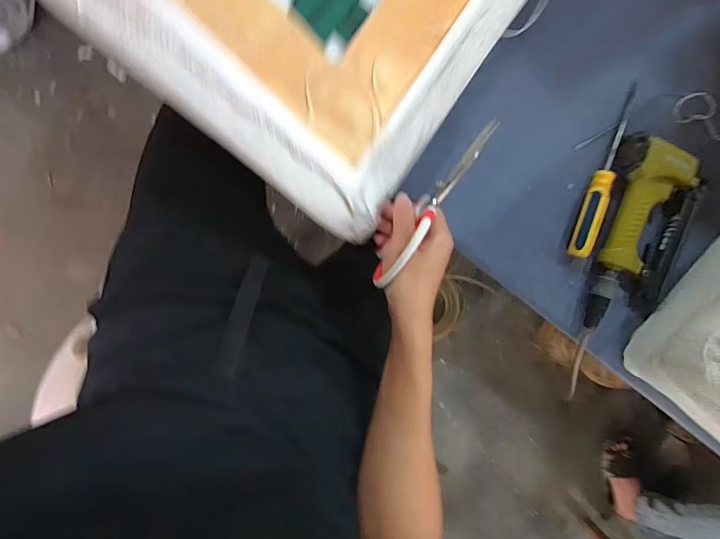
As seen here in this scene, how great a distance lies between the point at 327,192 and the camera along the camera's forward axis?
409mm

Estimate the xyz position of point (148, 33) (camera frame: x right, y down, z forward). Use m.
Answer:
(-0.173, -0.192, 0.325)

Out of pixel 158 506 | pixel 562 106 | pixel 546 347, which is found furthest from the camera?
pixel 546 347

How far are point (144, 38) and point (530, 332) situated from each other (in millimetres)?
1246

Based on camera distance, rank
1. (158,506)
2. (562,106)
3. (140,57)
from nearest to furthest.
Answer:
(158,506), (140,57), (562,106)

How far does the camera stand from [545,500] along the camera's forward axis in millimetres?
1362

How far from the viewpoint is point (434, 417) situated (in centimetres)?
134.8

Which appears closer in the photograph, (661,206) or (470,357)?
(661,206)

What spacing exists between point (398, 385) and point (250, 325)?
0.543 ft

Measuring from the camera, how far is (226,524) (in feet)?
1.021

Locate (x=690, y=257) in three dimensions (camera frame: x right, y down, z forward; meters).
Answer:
(0.476, -0.018, 0.574)

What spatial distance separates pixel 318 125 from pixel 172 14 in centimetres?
14.7

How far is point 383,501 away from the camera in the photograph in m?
0.371

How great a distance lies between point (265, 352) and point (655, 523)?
4.717 feet

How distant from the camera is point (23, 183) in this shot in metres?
1.157

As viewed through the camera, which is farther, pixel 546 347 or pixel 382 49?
pixel 546 347

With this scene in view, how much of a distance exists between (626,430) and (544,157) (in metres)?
1.335

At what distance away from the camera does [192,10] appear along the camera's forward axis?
1.088 feet

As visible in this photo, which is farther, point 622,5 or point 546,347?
point 546,347

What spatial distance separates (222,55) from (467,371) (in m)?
1.194

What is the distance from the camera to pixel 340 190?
1.350 feet

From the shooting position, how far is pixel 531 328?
4.132 feet

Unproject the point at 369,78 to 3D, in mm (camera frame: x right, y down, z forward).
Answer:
(10, -192, 399)
